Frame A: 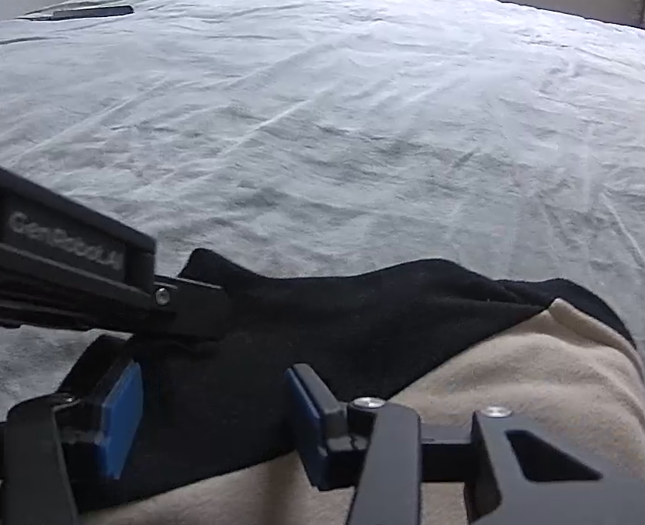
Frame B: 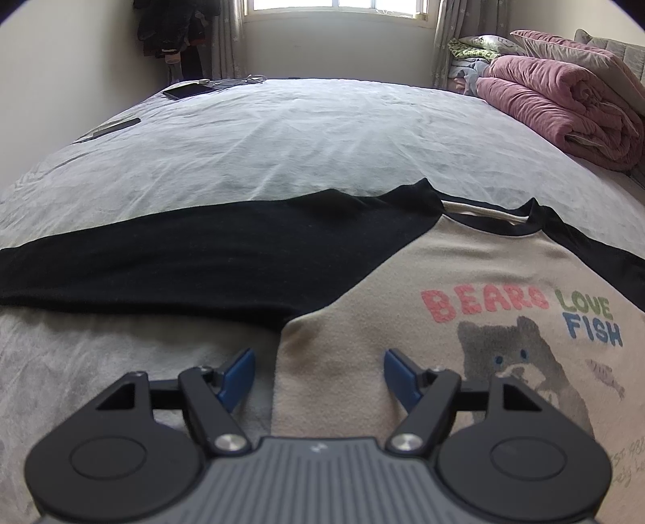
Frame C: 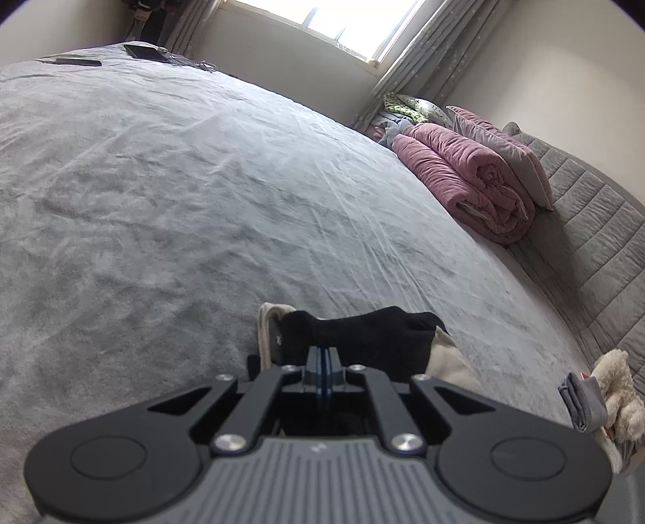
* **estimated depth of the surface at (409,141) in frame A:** 0.465 m.
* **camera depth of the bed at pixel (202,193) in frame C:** 0.295 m.
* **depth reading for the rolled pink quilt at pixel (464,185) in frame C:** 1.015 m.
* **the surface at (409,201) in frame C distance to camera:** 0.789 m.
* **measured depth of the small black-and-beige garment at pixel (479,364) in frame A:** 0.182 m.
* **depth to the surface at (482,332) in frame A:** 0.196 m.
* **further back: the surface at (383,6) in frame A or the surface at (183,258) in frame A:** The surface at (383,6) in frame A.
